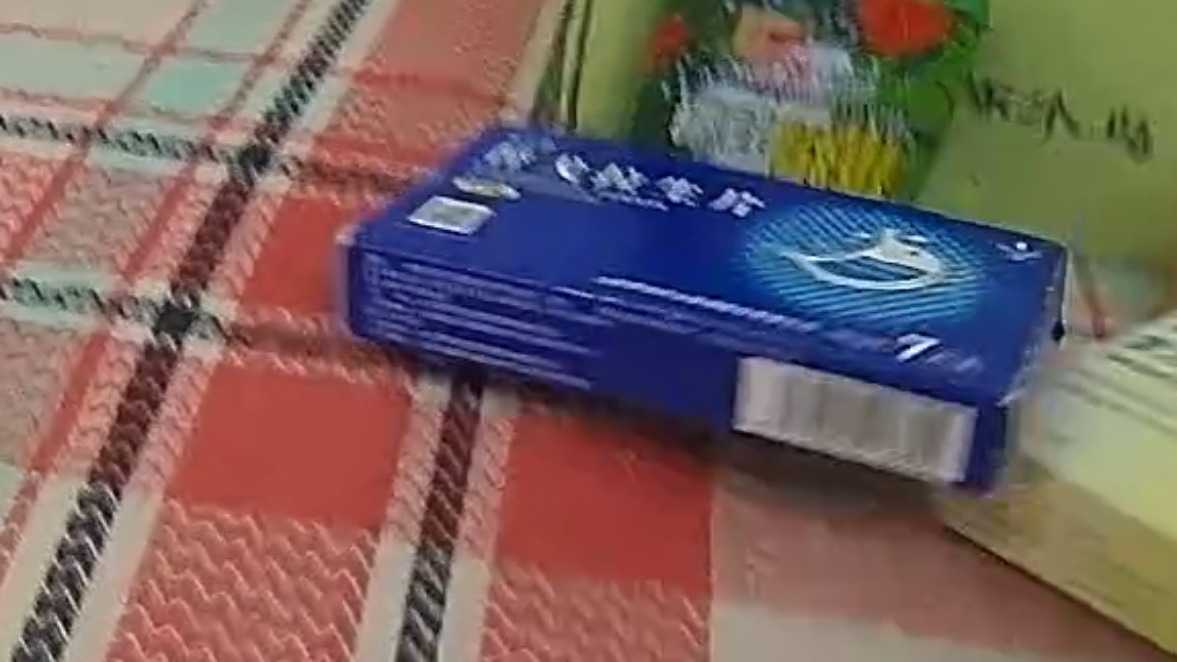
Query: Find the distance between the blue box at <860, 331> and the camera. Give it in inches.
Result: It's roughly 9.1 in from the lens.
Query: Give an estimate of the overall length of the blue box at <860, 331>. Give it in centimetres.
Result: Probably 10.7 cm.
